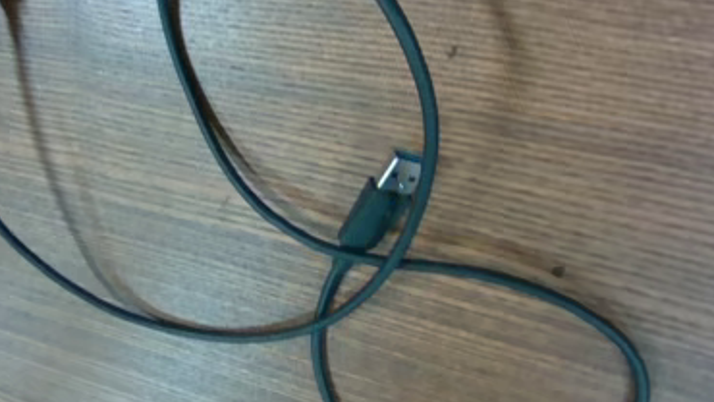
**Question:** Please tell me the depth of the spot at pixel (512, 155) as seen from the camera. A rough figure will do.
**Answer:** 20 centimeters.

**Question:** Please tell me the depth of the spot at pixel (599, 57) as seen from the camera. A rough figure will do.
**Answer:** 19 centimeters.

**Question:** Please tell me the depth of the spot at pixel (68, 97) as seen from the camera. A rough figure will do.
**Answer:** 22 centimeters.

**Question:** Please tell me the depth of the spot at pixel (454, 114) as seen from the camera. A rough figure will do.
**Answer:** 20 centimeters.

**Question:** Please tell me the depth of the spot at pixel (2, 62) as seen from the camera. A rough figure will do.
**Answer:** 23 centimeters.

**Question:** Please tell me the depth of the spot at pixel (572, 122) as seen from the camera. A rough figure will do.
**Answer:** 19 centimeters.

